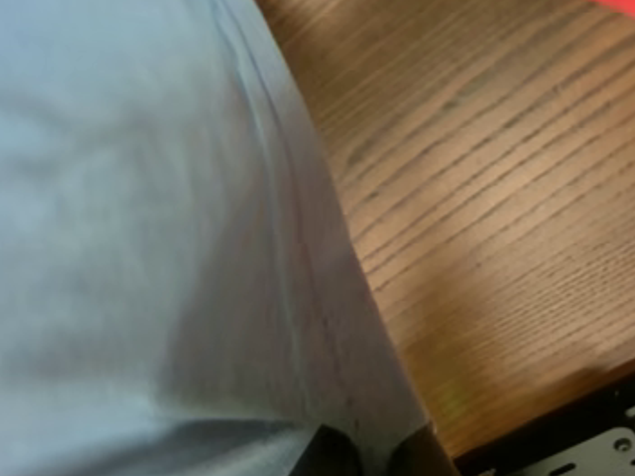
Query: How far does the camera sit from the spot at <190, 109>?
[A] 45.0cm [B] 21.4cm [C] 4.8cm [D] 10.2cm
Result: B
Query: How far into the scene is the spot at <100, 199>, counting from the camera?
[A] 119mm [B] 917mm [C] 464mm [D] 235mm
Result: D
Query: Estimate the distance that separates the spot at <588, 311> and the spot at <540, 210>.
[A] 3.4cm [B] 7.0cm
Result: B
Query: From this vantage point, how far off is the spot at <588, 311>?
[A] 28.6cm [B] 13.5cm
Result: A
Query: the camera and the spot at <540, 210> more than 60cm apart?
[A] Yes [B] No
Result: B
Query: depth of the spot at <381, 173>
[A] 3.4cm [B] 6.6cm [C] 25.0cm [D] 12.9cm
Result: C
